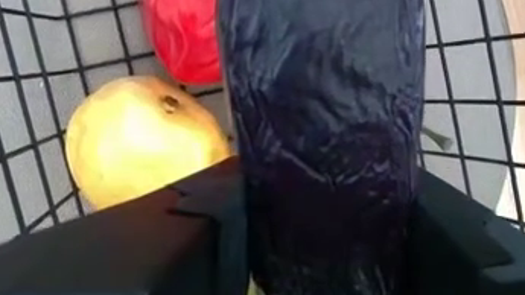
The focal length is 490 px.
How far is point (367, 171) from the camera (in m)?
0.08
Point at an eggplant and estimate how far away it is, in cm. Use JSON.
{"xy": [324, 87], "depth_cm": 8.0}
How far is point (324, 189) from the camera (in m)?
0.08
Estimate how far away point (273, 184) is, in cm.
8.5
